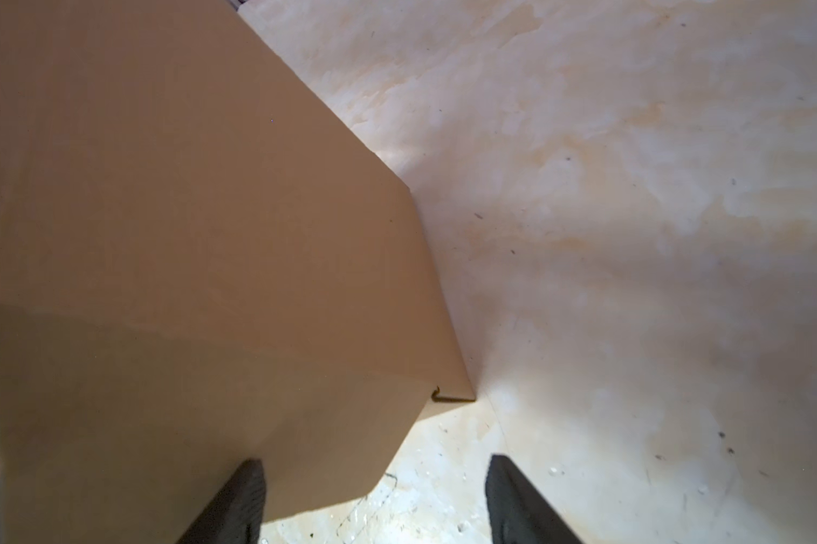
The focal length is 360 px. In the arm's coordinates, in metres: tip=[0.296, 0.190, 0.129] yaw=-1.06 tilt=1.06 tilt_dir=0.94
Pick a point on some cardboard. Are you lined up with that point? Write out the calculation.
Cardboard: at (102, 168)
Going straight down, the gripper lands at: (513, 472)
Offset right in the picture: about -0.007 m
Offset up in the picture: about 0.052 m
Picture right, in the arm's axes = (cos(yaw), sin(yaw)) = (cos(-1.06), sin(-1.06)) = (0.489, -0.872)
Picture up, in the arm's axes = (-sin(yaw), cos(yaw)) = (0.872, 0.489)
Move = offset right * picture right + offset up * picture up = -0.007 * (0.489, -0.872) + 0.052 * (0.872, 0.489) = (0.042, 0.032) m
New position = tip + move = (0.296, 0.190) + (0.042, 0.032) = (0.338, 0.222) m
Distance to move = sqrt(0.042^2 + 0.032^2) = 0.053 m
Lined up (within 0.02 m)? 0.053 >= 0.02, so no
